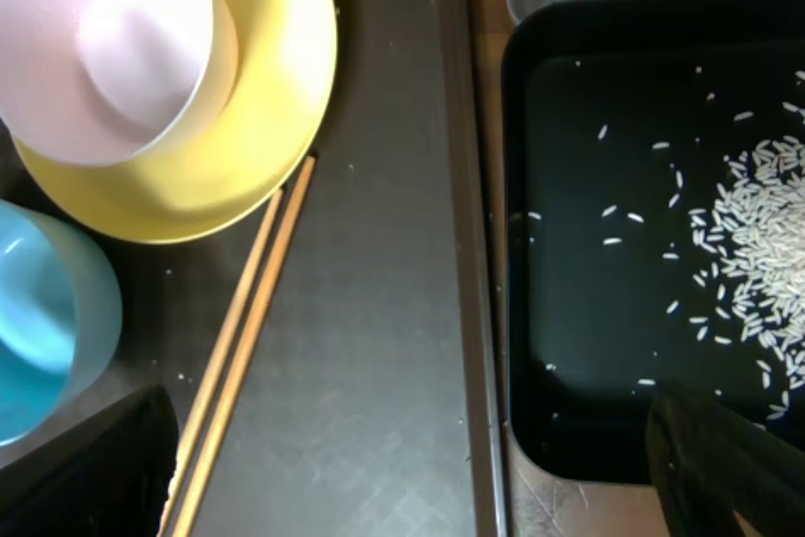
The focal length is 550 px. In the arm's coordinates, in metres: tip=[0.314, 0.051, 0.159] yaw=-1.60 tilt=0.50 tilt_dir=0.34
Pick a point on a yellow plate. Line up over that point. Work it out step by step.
Yellow plate: pixel (165, 197)
Where the gripper would land: (471, 314)
Offset right in the image ≈ -0.159 m
Offset up in the image ≈ 0.056 m
Image right, in the arm's axes = (cos(yaw), sin(yaw)) = (cos(-1.60), sin(-1.60)) = (-0.029, -1.000)
Image up, in the arm's axes = (-sin(yaw), cos(yaw)) = (1.000, -0.029)
Move = offset right × image right + offset up × image up = -0.159 × (-0.029, -1.000) + 0.056 × (1.000, -0.029) = (0.061, 0.157) m
Target = tip + move = (0.314, 0.051) + (0.061, 0.157) = (0.375, 0.208) m
Distance to move = √(0.061² + 0.157²) = 0.168 m
Already lined up (within 0.02 m)? 0.168 ≥ 0.02, so no
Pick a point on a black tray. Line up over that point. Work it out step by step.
Black tray: pixel (603, 58)
Where the gripper would land: (471, 314)
Offset right in the image ≈ 0.060 m
Offset up in the image ≈ 0.116 m
Image right, in the arm's axes = (cos(yaw), sin(yaw)) = (cos(-1.60), sin(-1.60)) = (-0.029, -1.000)
Image up, in the arm's axes = (-sin(yaw), cos(yaw)) = (1.000, -0.029)
Move = offset right × image right + offset up × image up = 0.060 × (-0.029, -1.000) + 0.116 × (1.000, -0.029) = (0.114, -0.063) m
Target = tip + move = (0.314, 0.051) + (0.114, -0.063) = (0.428, -0.012) m
Distance to move = √(0.114² + (-0.063)²) = 0.130 m
Already lined up (within 0.02 m)? 0.130 ≥ 0.02, so no
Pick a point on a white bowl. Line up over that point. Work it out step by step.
White bowl: pixel (109, 50)
Where the gripper would land: (471, 314)
Offset right in the image ≈ -0.186 m
Offset up in the image ≈ 0.134 m
Image right, in the arm's axes = (cos(yaw), sin(yaw)) = (cos(-1.60), sin(-1.60)) = (-0.029, -1.000)
Image up, in the arm's axes = (-sin(yaw), cos(yaw)) = (1.000, -0.029)
Move = offset right × image right + offset up × image up = -0.186 × (-0.029, -1.000) + 0.134 × (1.000, -0.029) = (0.139, 0.182) m
Target = tip + move = (0.314, 0.051) + (0.139, 0.182) = (0.453, 0.233) m
Distance to move = √(0.139² + 0.182²) = 0.229 m
Already lined up (within 0.02 m)? 0.229 ≥ 0.02, so no
